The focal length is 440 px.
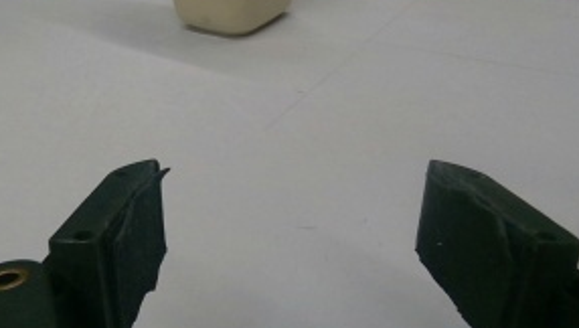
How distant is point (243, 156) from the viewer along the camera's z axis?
221 mm

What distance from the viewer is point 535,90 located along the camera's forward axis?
261mm

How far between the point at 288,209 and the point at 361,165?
4.5cm

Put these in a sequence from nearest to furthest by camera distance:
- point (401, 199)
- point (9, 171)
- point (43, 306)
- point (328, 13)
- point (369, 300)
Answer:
point (43, 306) < point (369, 300) < point (401, 199) < point (9, 171) < point (328, 13)

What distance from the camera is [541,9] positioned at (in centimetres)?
36.0

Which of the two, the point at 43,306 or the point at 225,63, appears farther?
the point at 225,63

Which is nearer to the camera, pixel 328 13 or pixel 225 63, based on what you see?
pixel 225 63

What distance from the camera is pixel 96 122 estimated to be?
0.838 feet

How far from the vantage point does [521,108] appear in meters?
0.246

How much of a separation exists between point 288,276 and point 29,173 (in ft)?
0.494

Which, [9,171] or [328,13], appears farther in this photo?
[328,13]

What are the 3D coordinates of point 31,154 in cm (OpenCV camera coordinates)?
(-14.2, -0.5, 23.2)

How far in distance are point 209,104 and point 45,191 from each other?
0.345ft

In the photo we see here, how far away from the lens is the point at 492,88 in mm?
265

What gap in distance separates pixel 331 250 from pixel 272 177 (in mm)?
51

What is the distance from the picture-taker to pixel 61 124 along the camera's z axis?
0.256 m

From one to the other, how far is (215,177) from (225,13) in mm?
168

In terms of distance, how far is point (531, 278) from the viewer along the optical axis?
71 mm

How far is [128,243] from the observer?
0.250ft

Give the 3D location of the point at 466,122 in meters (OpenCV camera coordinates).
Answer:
(0.092, -0.021, 0.238)

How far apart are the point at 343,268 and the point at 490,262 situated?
8.9 cm

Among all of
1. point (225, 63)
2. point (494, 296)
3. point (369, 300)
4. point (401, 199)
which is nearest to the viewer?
point (494, 296)

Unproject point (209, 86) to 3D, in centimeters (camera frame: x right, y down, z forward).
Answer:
(-5.2, -5.0, 28.4)
